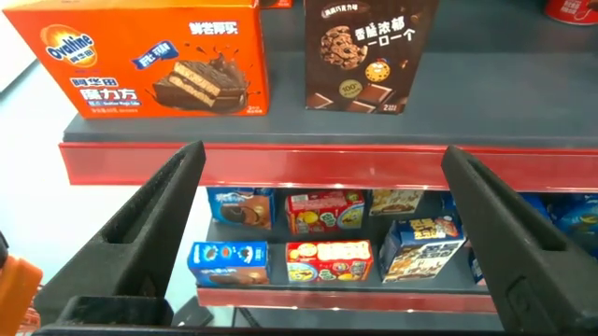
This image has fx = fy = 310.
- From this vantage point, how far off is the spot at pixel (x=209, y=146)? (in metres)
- It's about 0.203 metres away.
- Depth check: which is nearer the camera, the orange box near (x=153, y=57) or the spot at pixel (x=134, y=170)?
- The orange box near (x=153, y=57), it seems.
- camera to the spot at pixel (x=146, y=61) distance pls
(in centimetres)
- Around 19.1 centimetres.
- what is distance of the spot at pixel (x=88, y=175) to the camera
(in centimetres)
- 22.6 centimetres from the camera.
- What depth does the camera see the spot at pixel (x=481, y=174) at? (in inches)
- It's roughly 4.2 inches from the lens.
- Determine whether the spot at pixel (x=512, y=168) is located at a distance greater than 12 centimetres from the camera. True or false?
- true
